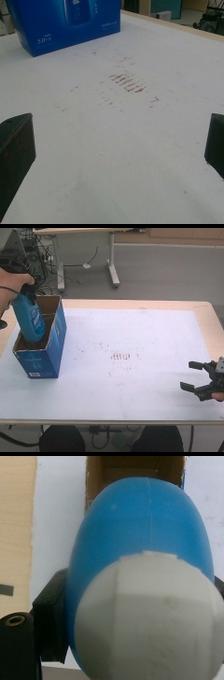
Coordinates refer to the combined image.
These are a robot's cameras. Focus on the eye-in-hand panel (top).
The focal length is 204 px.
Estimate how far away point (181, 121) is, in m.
0.297
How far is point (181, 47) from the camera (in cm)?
49.3
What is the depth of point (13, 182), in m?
0.082
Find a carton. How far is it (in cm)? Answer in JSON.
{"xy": [67, 22], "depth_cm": 54.2}
